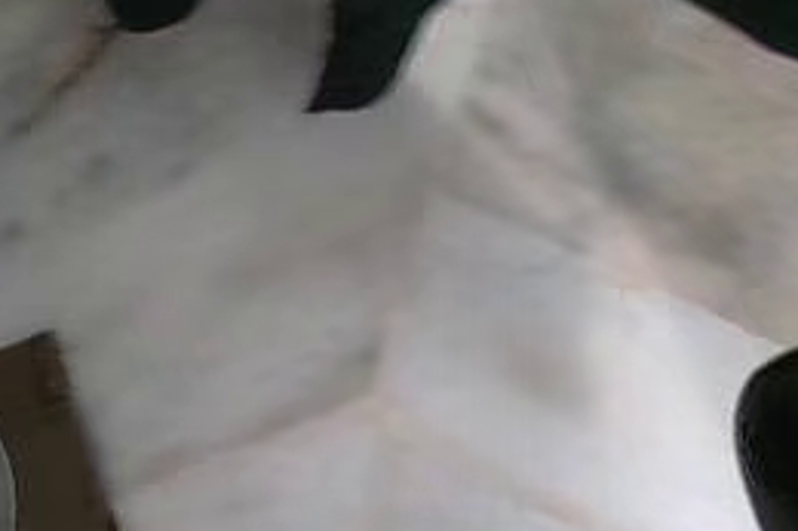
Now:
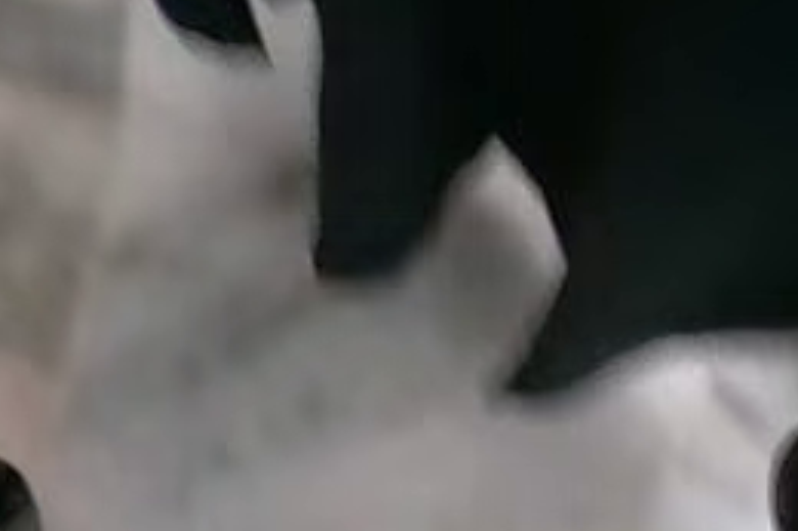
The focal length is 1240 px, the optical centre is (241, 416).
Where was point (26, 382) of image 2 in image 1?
out of view
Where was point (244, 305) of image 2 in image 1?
[21, 81]
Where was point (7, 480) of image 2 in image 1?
on the gripper
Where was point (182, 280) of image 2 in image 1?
out of view
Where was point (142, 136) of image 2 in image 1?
out of view
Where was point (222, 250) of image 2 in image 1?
out of view
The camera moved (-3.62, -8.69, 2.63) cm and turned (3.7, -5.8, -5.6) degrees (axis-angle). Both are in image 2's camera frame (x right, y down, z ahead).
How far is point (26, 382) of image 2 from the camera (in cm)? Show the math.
Match in image 1: out of view, so can't triangulate
Depth ≈ 70.2 cm
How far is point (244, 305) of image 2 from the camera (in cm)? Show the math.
Match in image 1: (21, 81)
Lens distortion: small
Without the rotation = (21, 81) rotated by (-3.7, 5.8, 5.6) degrees = (180, 156)
Parallax in y = 156 - 305 = -149 px
Pixels from centre = 156 - 416 = -260 px
Depth = (focal length * move down - pixels from centre * move ahead) / parallax = (1240 * (-8.69) - (-260) * 2.63) / (-149) = (-10775.6 - (-683.8)) / (-149) = -10091.8 / (-149) = 67.7 cm
